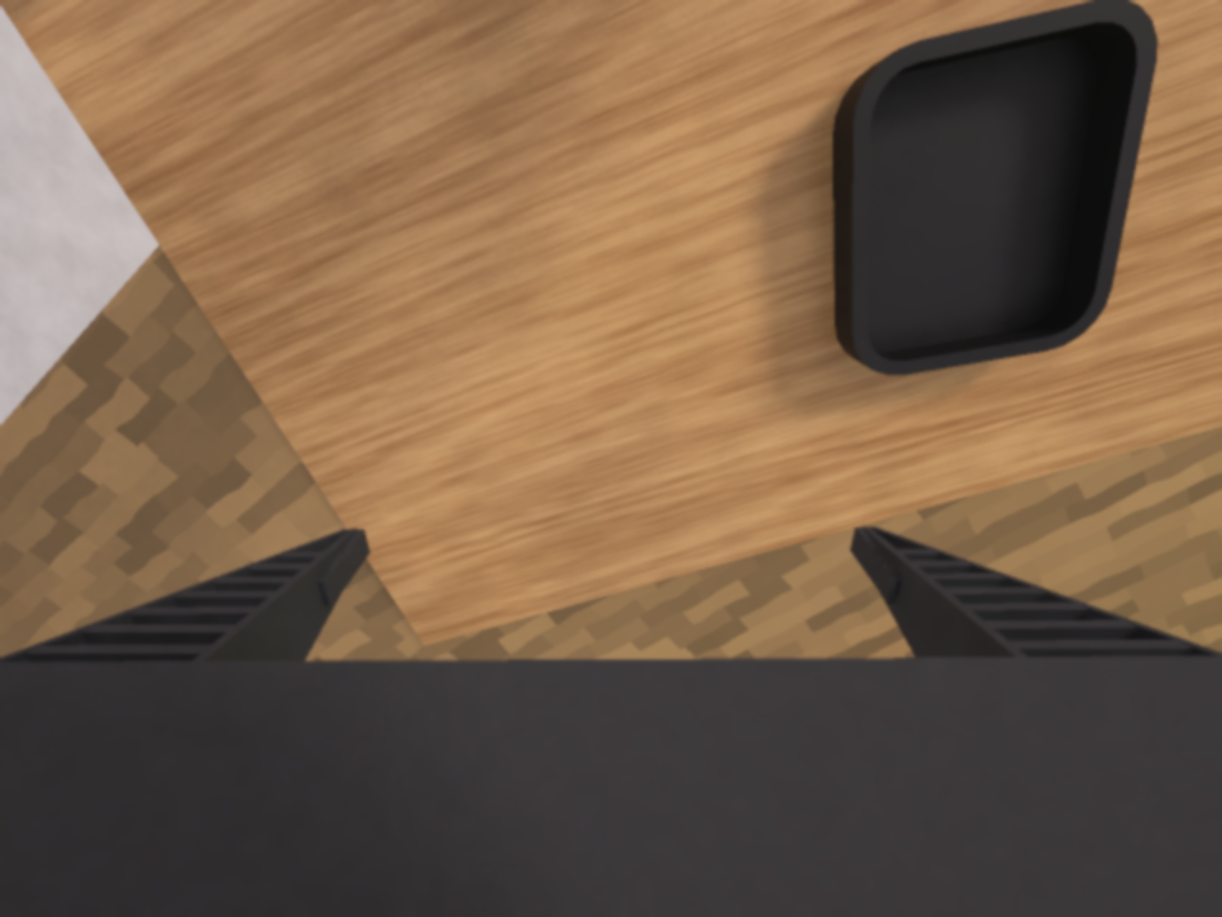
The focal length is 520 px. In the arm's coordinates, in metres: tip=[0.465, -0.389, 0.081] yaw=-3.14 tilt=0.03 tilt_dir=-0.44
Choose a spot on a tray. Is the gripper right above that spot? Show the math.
Tray: at (988, 186)
Going straight down, the gripper lands at: (617, 395)
Gap right in the picture ≈ 0.120 m
Gap up in the picture ≈ 0.073 m
Picture right, in the arm's axes = (cos(yaw), sin(yaw)) = (cos(-3.14), sin(-3.14)) = (-1.000, -0.002)
Picture up, in the arm's axes = (-sin(yaw), cos(yaw)) = (0.002, -1.000)
Move = gap right × picture right + gap up × picture up = 0.120 × (-1.000, -0.002) + 0.073 × (0.002, -1.000) = (-0.120, -0.073) m
New position = tip + move = (0.465, -0.389) + (-0.120, -0.073) = (0.345, -0.462) m
Length of the move = √((-0.120)² + (-0.073)²) = 0.140 m
Lined up (within 0.02 m)? 0.140 ≥ 0.02, so no
